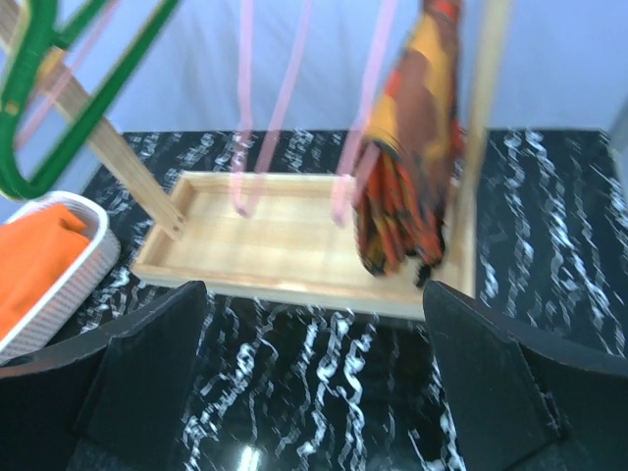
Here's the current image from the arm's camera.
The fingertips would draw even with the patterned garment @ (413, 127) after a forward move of 198 mm.
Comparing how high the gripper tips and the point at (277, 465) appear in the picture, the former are higher.
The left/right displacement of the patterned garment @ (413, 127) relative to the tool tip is 83 mm right.
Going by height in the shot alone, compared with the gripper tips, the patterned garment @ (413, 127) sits higher.
